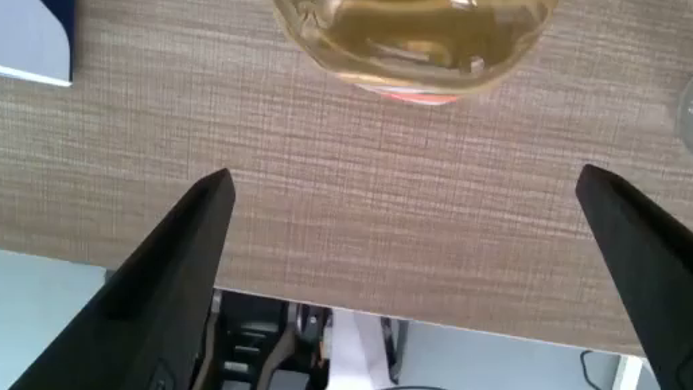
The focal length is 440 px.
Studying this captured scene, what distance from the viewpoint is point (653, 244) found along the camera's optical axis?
0.289ft

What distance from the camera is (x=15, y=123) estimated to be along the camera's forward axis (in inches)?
10.02

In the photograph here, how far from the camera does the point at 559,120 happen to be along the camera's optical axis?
21.3 cm

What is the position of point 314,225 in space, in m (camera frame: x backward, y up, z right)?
(-0.239, -0.017, -0.017)

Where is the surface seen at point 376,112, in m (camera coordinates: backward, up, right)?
(-0.225, 0.042, 0.015)

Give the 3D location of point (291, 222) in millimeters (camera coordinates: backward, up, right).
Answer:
(-240, -15, -29)

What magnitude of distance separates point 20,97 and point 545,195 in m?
0.287

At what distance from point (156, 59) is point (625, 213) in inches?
8.95

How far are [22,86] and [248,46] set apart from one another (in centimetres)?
13.0

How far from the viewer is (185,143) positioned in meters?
0.242

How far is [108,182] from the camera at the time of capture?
25.2 cm

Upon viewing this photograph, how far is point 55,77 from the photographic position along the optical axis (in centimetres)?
22.7

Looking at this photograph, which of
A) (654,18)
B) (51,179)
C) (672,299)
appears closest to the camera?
(672,299)

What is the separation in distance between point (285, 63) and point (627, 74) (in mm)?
167

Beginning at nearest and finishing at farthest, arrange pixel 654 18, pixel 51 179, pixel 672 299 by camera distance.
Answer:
pixel 672 299
pixel 654 18
pixel 51 179

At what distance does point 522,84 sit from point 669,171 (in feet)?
0.278

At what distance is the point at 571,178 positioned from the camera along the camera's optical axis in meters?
0.216

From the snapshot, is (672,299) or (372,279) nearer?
(672,299)

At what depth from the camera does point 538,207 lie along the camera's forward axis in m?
0.221

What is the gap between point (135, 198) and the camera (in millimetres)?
251

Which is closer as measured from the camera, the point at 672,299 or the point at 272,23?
the point at 672,299

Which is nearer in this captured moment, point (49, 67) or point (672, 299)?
point (672, 299)

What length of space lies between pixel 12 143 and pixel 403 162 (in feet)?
0.718
